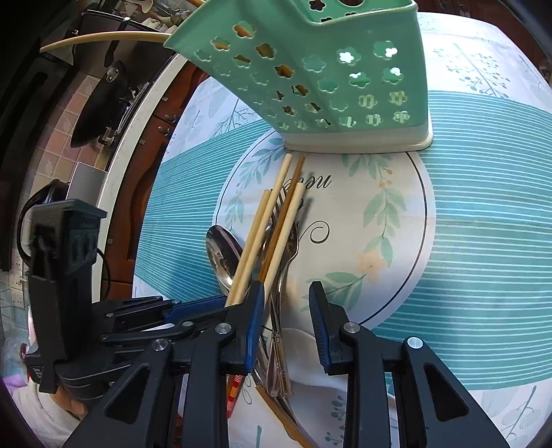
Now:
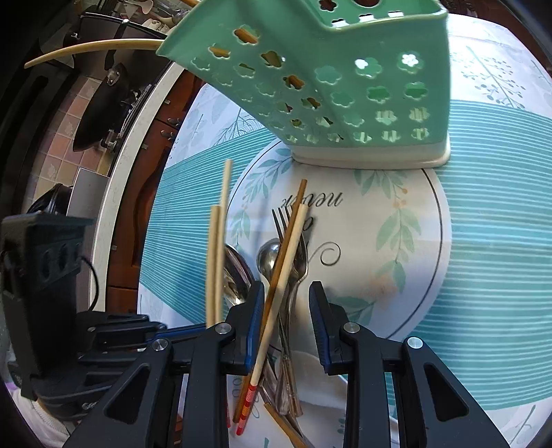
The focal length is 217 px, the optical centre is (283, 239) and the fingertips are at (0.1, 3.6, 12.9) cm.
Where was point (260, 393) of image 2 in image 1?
[251, 375]
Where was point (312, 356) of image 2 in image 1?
[303, 333]
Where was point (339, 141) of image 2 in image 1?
[326, 127]
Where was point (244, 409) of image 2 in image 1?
[232, 390]
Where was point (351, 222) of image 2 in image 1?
[340, 202]
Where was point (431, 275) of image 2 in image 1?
[418, 249]
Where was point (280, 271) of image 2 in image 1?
[273, 252]
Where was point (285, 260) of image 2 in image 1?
[278, 242]
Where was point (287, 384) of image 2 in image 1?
[278, 362]
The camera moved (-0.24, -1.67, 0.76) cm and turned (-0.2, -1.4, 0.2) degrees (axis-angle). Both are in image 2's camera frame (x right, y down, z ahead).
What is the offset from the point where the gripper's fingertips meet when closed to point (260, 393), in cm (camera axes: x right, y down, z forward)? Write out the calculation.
Match in image 1: (251, 375)
Lens distortion: too large to triangulate
Estimated depth ≈ 15.0 cm
Right of the camera ≈ -2.0 cm
Down from the camera ≈ 13.2 cm
Offset = (right, down, depth) - fingertips = (-2.0, 13.2, 15.0) - (0.1, 3.6, 12.9) = (-2.1, 9.6, 2.1) cm
If I closed now, would that point be between the fingertips? no
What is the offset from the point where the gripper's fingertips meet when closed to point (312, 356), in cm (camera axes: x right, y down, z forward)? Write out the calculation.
Match in image 1: (303, 333)
Lens distortion: too large to triangulate
Estimated depth ≈ 14.0 cm
Right of the camera ≈ 2.1 cm
Down from the camera ≈ 8.5 cm
Offset = (right, down, depth) - fingertips = (2.1, 8.5, 14.0) - (0.1, 3.6, 12.9) = (2.0, 4.9, 1.1) cm
If I closed now, would that point be between the fingertips? no
